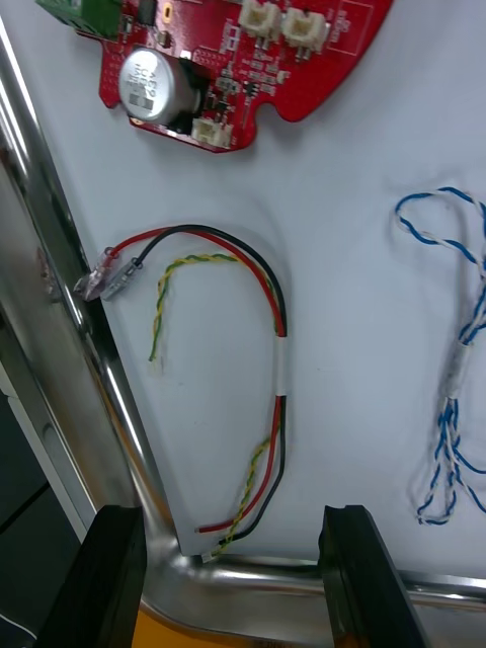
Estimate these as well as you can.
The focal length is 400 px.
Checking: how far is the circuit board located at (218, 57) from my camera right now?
10.0 cm
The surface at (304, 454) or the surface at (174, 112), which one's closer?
The surface at (174, 112)
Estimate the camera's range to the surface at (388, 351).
13.3 cm
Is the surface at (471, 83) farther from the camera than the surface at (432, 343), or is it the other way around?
The surface at (432, 343)
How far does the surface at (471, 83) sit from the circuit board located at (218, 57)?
6.4 cm
